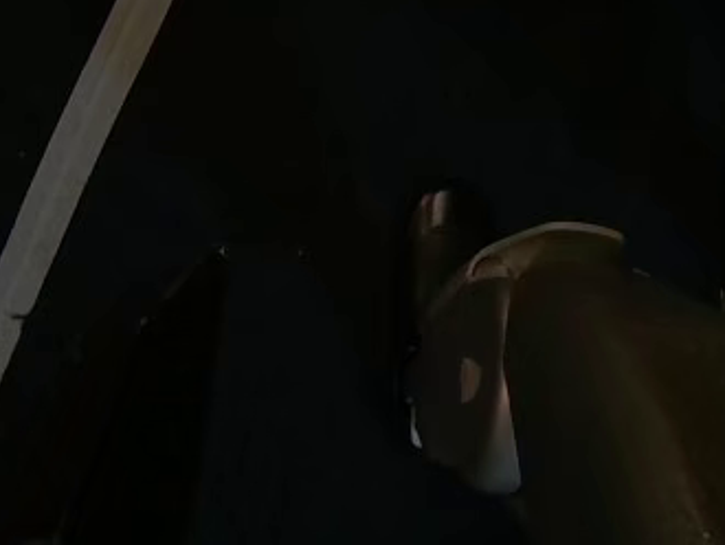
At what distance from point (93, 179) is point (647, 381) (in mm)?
538

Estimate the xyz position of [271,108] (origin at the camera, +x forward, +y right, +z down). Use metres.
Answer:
(0.636, -0.064, -0.116)

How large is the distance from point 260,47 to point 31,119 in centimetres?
16.5

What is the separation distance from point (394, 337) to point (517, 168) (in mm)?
155

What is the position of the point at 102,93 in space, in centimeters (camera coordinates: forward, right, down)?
(63.3, -18.0, -12.5)

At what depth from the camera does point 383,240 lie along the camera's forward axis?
2.157 ft

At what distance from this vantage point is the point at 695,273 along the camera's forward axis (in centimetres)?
66.5

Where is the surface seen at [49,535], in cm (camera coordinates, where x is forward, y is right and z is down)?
(7.1, -2.3, 1.9)

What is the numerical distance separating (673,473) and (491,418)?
0.149 meters

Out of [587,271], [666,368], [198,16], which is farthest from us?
[198,16]

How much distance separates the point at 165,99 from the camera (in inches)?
24.98

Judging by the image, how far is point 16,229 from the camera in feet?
2.145

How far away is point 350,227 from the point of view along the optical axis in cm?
65.5

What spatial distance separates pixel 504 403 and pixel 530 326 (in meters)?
0.045

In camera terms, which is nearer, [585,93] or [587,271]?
[587,271]

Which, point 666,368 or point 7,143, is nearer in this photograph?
point 666,368

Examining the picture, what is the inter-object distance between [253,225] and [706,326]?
0.486 metres

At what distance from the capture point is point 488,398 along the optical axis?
299 mm

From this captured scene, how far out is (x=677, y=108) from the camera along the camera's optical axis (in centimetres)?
63.6

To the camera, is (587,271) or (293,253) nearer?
(587,271)

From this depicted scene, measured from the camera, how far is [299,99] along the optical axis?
0.635 m

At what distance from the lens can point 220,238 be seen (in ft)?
2.153

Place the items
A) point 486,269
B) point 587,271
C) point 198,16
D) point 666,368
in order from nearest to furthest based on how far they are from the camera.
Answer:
point 666,368
point 587,271
point 486,269
point 198,16
